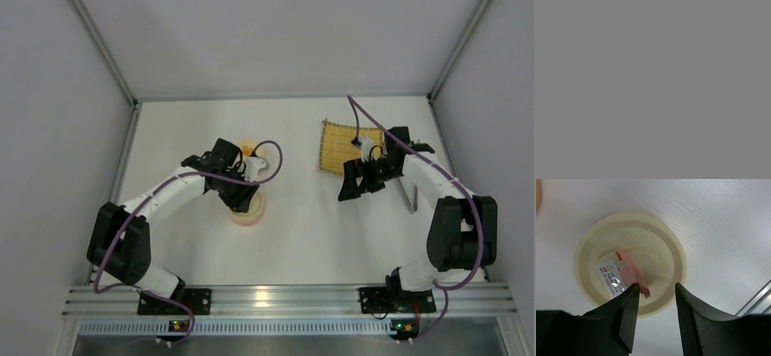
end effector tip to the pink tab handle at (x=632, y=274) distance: 0.033 m
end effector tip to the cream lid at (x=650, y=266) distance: 0.038 m
